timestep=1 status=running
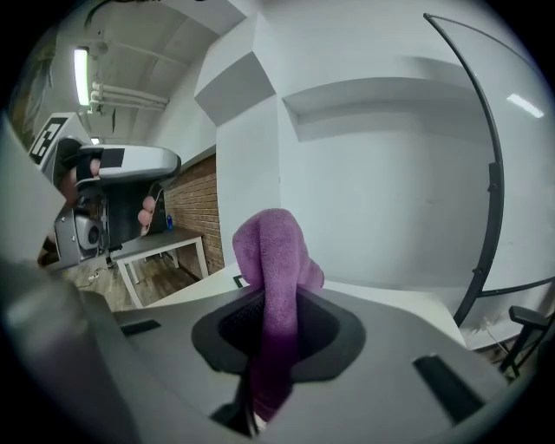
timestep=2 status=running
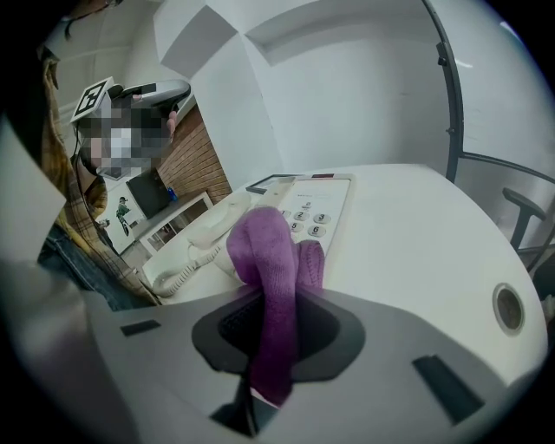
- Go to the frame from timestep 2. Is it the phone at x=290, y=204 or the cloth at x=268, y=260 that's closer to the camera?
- the cloth
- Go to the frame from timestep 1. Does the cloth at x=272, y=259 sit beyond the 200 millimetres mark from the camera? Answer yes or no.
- no
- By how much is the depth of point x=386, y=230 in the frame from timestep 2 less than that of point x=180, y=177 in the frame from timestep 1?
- 1184 millimetres
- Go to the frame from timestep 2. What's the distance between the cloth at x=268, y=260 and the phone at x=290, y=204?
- 123 millimetres
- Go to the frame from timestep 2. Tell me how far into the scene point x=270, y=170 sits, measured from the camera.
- 611 millimetres
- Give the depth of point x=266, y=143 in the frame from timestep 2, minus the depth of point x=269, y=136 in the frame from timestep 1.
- 83 millimetres
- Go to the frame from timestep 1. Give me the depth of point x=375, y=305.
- 57 millimetres
